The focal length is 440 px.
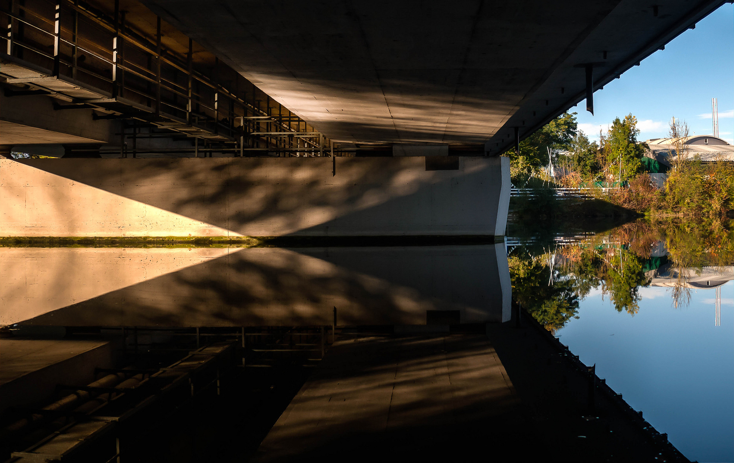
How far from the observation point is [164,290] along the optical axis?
633cm

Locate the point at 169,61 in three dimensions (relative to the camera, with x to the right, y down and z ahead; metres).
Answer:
(-4.42, -3.80, 9.92)

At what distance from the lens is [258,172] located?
13.8 meters

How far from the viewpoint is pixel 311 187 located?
13711 mm

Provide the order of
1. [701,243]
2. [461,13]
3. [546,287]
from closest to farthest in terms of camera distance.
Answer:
1. [461,13]
2. [546,287]
3. [701,243]

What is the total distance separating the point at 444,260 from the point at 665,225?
19627mm

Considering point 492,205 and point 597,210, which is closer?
point 492,205

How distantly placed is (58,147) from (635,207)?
105 ft

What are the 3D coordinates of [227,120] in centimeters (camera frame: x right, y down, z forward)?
(-489, -390, 1563)

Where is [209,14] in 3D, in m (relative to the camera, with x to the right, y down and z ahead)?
(-1.61, -2.21, 4.52)

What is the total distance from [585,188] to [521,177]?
13.7 ft

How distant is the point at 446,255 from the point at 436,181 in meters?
3.92

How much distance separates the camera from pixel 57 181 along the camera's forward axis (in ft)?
45.1

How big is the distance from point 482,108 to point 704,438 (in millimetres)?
7283

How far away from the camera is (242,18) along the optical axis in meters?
4.63

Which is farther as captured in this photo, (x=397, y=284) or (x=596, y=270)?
(x=596, y=270)

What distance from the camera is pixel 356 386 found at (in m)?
2.90

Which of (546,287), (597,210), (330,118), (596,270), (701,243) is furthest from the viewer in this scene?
(597,210)

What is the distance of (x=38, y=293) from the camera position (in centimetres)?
624

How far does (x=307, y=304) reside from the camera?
213 inches

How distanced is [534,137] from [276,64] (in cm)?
3598

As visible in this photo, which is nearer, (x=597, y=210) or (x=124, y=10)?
(x=124, y=10)

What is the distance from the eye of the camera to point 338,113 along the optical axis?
30.6ft
